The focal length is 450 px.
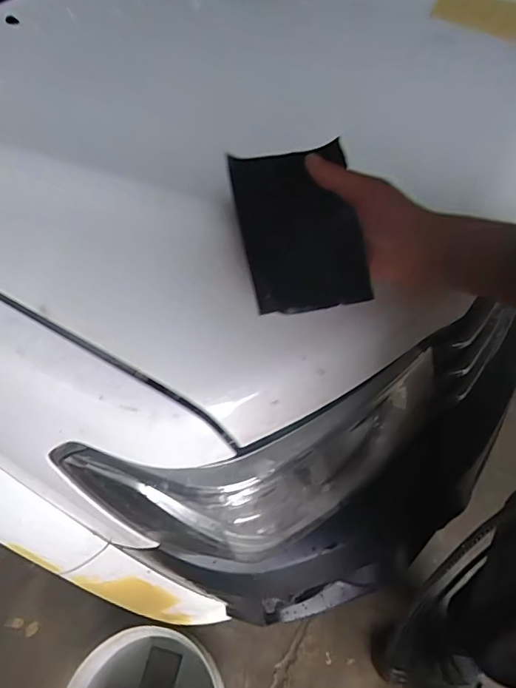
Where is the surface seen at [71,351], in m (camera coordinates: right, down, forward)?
(-0.187, 0.007, 0.452)

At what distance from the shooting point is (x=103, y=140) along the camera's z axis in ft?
3.895

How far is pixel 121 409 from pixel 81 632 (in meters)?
1.151

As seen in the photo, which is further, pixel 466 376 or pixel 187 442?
pixel 466 376

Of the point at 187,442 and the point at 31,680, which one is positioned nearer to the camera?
the point at 187,442

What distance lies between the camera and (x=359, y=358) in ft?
1.476

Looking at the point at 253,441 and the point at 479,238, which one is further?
the point at 253,441

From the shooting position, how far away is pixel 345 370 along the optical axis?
0.449 m

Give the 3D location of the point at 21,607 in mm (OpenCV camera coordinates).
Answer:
(-689, 766, 1315)

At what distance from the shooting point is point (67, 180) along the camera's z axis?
1.819 feet

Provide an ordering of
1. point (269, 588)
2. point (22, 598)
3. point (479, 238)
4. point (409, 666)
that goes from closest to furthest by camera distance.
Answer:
1. point (479, 238)
2. point (269, 588)
3. point (409, 666)
4. point (22, 598)

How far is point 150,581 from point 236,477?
1.172 ft

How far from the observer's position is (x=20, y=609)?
131.3 centimetres

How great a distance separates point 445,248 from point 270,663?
1.249 meters

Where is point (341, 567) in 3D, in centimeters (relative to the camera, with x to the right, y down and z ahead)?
(11.7, 31.1, 62.9)

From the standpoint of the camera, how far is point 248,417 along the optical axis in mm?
421

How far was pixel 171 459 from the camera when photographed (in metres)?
0.432

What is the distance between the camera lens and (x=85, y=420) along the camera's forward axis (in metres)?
0.431

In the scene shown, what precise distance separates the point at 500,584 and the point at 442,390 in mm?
912

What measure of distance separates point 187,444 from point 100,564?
34.3cm

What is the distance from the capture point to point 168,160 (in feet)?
3.345

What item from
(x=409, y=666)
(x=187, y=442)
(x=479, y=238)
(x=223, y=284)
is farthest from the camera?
(x=409, y=666)

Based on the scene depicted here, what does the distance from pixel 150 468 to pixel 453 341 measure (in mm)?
374
